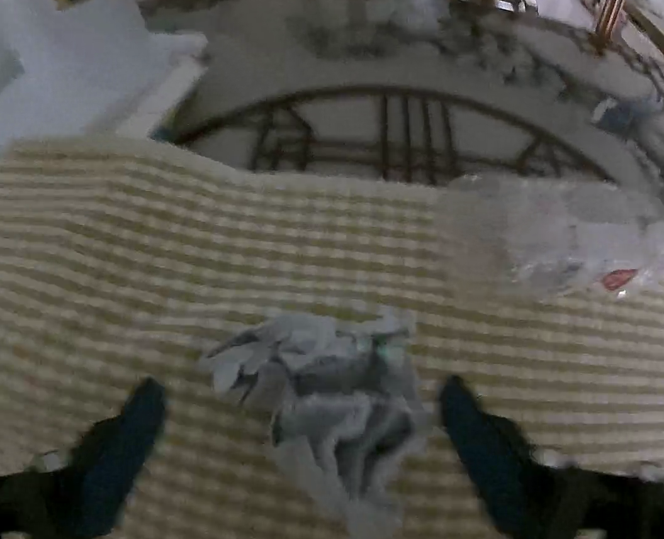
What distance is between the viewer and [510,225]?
0.460 feet

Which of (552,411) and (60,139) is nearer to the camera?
(552,411)

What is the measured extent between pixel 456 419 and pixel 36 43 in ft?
1.146

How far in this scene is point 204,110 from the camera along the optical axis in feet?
0.829

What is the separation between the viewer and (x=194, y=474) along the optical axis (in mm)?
140

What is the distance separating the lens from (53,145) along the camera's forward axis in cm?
18.6

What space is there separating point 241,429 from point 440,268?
0.391ft

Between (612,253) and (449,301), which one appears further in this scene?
(449,301)

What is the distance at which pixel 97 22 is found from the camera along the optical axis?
0.613 ft

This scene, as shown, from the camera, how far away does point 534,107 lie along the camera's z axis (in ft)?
0.852

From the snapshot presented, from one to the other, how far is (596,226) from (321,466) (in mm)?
139

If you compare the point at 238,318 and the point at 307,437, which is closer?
the point at 307,437

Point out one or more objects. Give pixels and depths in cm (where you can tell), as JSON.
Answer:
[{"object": "crushed clear plastic bottle", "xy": [564, 241]}, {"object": "crumpled grey-white tissue", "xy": [338, 404], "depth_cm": 9.8}, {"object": "striped beige cushion", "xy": [118, 272], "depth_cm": 16.8}]

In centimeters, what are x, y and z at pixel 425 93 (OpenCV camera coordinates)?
(7.1, -13.0, 26.1)

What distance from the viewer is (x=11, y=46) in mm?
201

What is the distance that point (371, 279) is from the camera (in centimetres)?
18.4

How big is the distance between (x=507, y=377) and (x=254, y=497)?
0.122 m

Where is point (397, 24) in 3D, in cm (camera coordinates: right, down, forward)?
(6.8, -23.8, 32.0)
